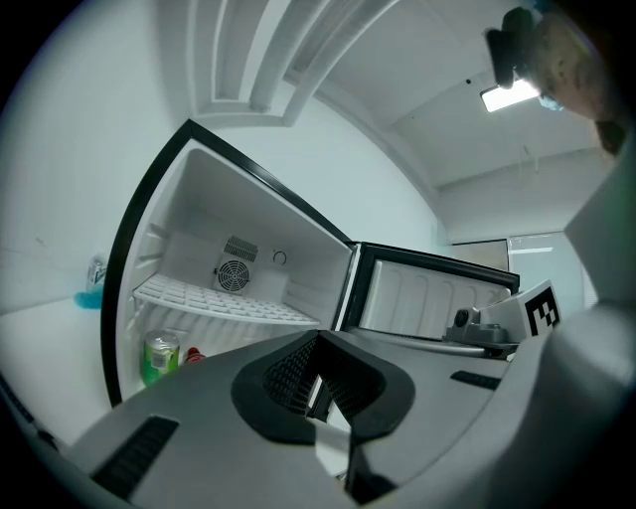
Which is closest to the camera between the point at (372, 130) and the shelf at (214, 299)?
shelf at (214, 299)
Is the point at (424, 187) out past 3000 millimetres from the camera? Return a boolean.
False
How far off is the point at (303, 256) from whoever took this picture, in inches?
18.6
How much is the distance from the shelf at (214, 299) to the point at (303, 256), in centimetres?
28.9
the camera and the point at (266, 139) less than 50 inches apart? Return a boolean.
True
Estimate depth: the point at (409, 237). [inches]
56.8
